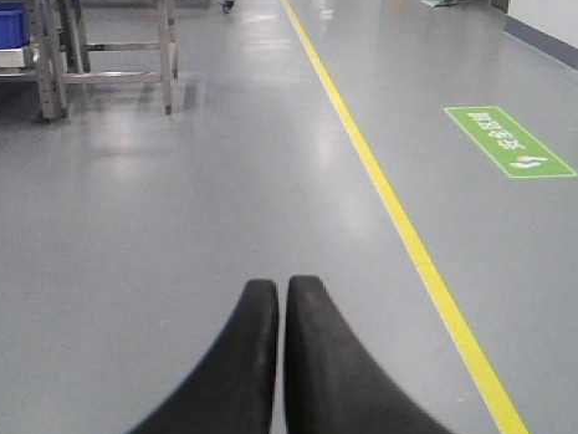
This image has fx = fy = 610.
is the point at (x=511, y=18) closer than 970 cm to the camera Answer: Yes
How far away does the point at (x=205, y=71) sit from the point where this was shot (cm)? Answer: Around 339.4 cm.
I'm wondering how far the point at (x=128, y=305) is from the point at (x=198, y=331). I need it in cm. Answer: roughly 21.7 cm
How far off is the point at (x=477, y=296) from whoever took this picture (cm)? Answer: Its depth is about 165.5 cm.
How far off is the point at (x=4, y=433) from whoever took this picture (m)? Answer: Its depth is about 1.261 m.
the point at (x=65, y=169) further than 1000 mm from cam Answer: Yes
